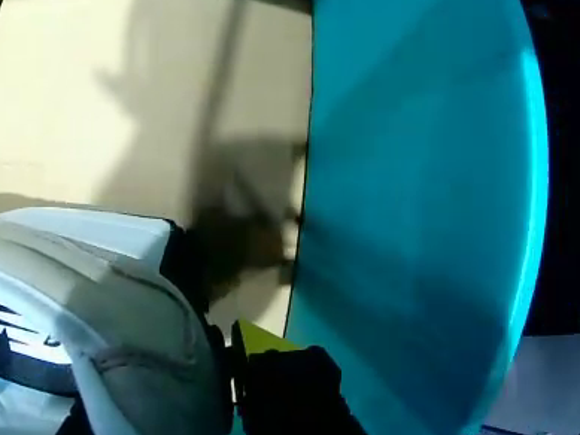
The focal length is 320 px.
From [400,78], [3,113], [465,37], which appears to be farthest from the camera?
[3,113]

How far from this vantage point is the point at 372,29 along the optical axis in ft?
0.368

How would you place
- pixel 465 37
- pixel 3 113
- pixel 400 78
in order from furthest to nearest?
1. pixel 3 113
2. pixel 400 78
3. pixel 465 37

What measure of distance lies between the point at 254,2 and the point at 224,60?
47mm

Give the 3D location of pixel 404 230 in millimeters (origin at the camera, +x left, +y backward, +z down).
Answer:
(-37, -96, 4)

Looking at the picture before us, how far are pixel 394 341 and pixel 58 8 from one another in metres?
0.242

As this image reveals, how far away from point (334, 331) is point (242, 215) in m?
0.078

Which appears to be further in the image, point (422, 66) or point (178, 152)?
point (178, 152)

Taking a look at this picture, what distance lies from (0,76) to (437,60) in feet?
0.727

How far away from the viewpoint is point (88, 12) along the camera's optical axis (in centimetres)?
12.9

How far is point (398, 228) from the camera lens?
0.326 ft

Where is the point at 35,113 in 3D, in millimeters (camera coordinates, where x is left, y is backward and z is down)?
(139, -126, -58)

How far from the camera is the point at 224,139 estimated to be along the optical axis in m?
0.162

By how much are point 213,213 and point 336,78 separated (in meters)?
0.095

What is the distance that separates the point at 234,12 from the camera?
0.157 meters

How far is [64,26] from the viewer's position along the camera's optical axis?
4.92 inches

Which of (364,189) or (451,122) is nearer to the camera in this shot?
(451,122)

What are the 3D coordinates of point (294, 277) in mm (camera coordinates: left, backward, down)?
(-3, -180, 35)

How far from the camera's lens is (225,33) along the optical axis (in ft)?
0.515

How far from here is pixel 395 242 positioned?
0.329 feet

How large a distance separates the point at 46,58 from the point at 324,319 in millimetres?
208

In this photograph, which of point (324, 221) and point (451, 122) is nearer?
point (451, 122)

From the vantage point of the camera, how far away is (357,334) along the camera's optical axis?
4.55 inches
